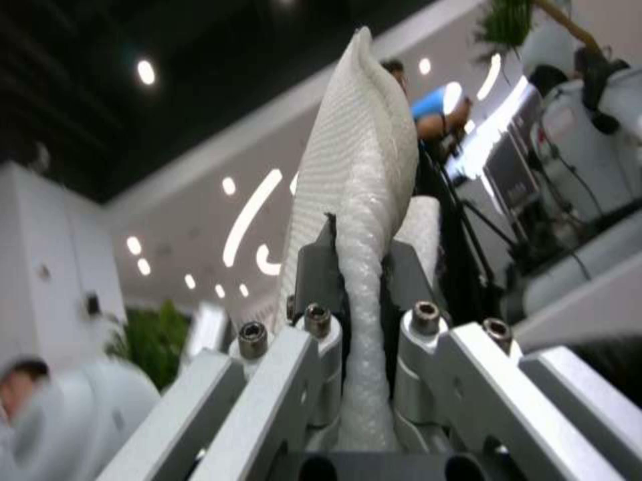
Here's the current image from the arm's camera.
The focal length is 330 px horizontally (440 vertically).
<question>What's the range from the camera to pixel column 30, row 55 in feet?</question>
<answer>9.5 ft</answer>
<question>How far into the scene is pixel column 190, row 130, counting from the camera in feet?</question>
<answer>12.9 ft</answer>
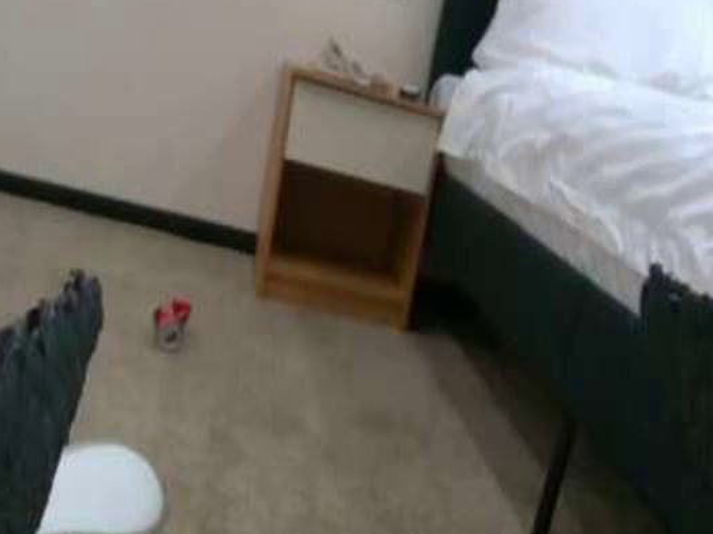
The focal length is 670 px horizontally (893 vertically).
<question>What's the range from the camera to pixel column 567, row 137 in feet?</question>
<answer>3.7 ft</answer>
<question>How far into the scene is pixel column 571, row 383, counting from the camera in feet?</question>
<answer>3.6 ft</answer>
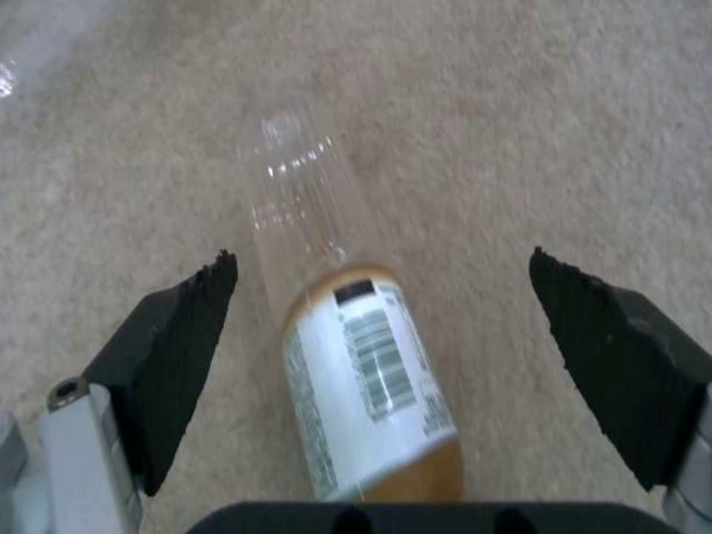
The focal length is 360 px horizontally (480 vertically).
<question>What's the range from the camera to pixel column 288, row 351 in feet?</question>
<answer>0.4 ft</answer>
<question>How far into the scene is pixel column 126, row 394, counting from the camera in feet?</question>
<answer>0.2 ft</answer>
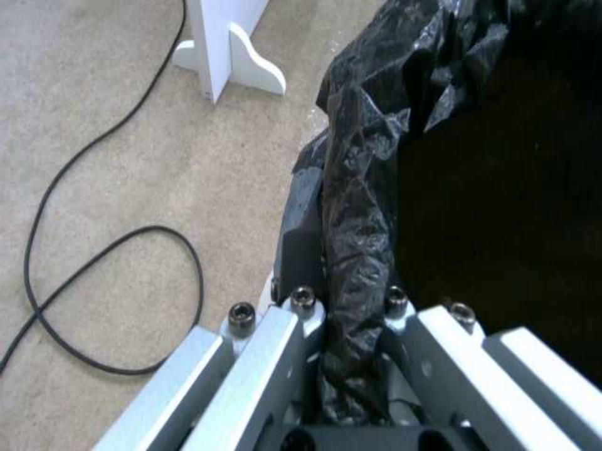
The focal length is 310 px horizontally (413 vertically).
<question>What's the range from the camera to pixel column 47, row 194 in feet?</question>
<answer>1.9 ft</answer>
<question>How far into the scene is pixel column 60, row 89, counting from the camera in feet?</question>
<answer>2.3 ft</answer>
